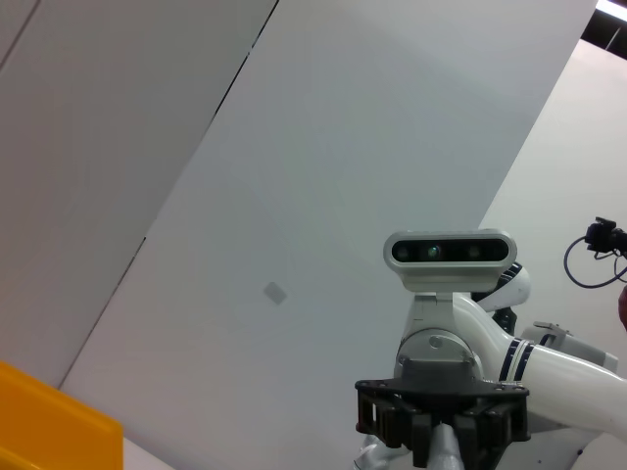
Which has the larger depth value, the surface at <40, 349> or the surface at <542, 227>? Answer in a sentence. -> The farther one is the surface at <542, 227>.
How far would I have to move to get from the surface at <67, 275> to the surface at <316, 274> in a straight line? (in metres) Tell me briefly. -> About 0.318 meters apart.
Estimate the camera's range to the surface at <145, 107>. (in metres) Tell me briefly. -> Roughly 0.660 meters from the viewpoint.
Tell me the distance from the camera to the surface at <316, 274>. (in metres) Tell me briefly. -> Approximately 0.823 meters.
